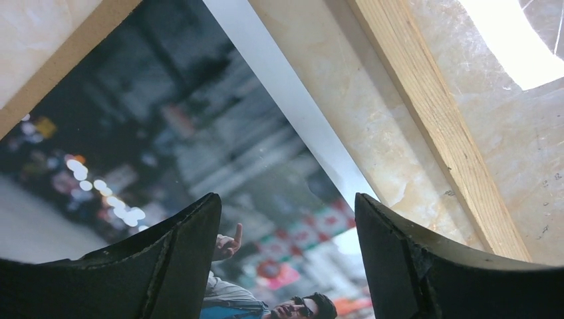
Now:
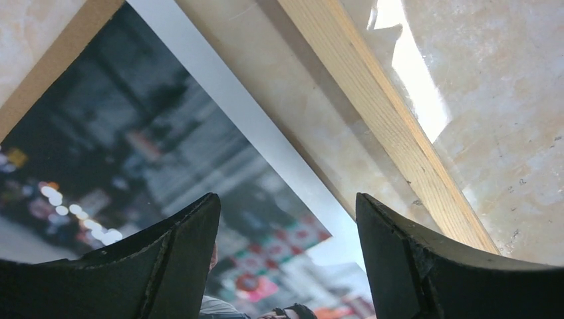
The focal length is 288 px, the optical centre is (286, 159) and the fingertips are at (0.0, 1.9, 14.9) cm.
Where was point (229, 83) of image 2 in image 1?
[274, 59]
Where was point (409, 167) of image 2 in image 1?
[451, 153]
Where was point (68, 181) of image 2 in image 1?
[95, 155]
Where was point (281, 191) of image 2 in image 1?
[315, 174]
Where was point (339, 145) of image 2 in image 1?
[378, 129]
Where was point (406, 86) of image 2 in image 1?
[453, 70]
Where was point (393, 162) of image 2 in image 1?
[434, 148]
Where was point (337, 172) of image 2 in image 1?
[372, 158]
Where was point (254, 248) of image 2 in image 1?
[280, 233]
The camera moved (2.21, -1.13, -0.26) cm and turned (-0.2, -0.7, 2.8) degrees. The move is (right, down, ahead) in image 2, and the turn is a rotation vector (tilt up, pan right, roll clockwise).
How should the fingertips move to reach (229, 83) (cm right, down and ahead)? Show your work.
Same point in image 1: (274, 59)
Lens distortion: small
Corrected for the turn = (274, 59) rotated by (0.2, 0.7, -2.8) degrees = (273, 59)
Shift in x = 273 - 229 = 44 px
Pixels from centre = 273 - 286 = -13 px
Depth = (focal length * move right - pixels from centre * move ahead) / shift = (288 * 2.21 - (-13) * (-0.26)) / 44 = (636.48 - 3.38) / 44 = 633.1 / 44 = 14.4 cm
Right of the camera = (x - centre x) * depth / focal length = (229 - 286) * 14.4 / 288 = -2.9 cm
Down from the camera = (y - centre y) * depth / focal length = (83 - 159) * 14.4 / 288 = -3.8 cm
Offset = (right, down, depth) - fingertips = (-2.9, -3.8, 14.4) - (0.0, 1.9, 14.9) = (-2.9, -5.7, -0.5) cm
Would closing now pinch that exact spot? no
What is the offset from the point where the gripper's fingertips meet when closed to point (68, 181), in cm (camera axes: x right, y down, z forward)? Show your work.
Same point in image 1: (95, 155)
Lens distortion: small
Corrected for the turn = (95, 155) rotated by (0.2, 0.7, -2.8) degrees = (100, 163)
Shift in x = 100 - 68 = 32 px
Pixels from centre = 100 - 286 = -186 px
Depth = (focal length * move right - pixels from centre * move ahead) / shift = (288 * 2.21 - (-186) * (-0.26)) / 32 = (636.48 - 48.36) / 32 = 588.12 / 32 = 18.4 cm
Right of the camera ≈ -14.2 cm
Down from the camera ≈ 1.4 cm
Offset = (right, down, depth) - fingertips = (-14.2, 1.4, 18.4) - (0.0, 1.9, 14.9) = (-14.2, -0.5, 3.5) cm
Would closing now pinch that exact spot? no
